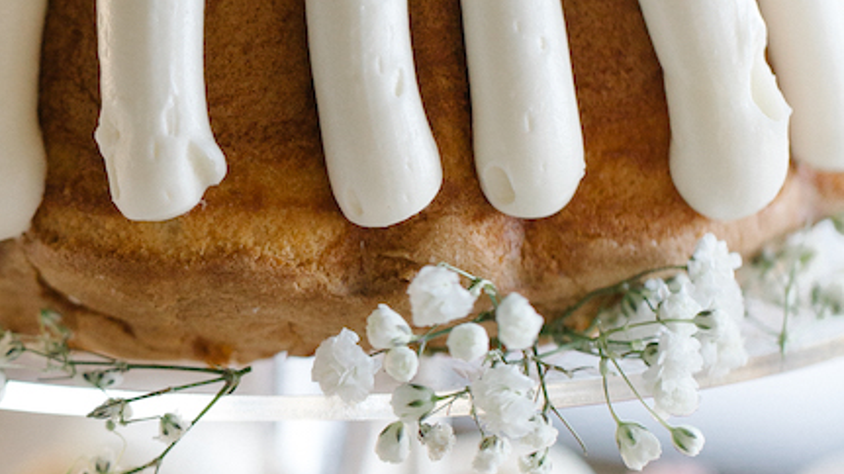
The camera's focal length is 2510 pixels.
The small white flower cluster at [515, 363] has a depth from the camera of 40 cm.
